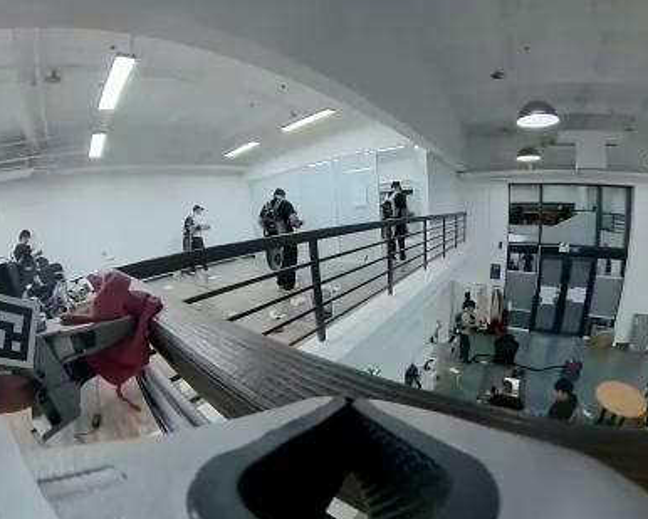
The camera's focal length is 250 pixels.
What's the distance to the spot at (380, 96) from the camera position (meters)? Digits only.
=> 2.245
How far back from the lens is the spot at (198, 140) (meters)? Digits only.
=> 6.040
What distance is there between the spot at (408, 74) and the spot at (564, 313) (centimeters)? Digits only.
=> 738.1
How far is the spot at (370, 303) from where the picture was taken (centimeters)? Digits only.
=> 267.8
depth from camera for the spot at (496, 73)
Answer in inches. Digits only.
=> 94.0
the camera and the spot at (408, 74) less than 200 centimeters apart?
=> No.
